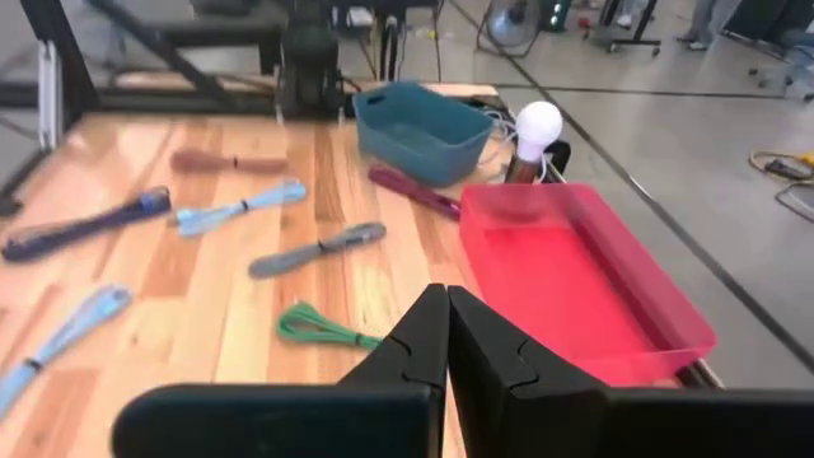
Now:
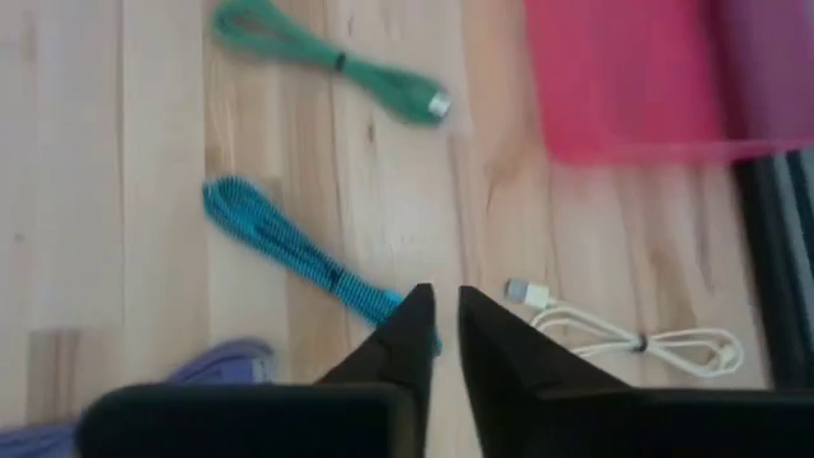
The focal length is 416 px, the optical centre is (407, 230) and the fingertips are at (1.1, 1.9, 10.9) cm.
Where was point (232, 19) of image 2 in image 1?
[290, 324]
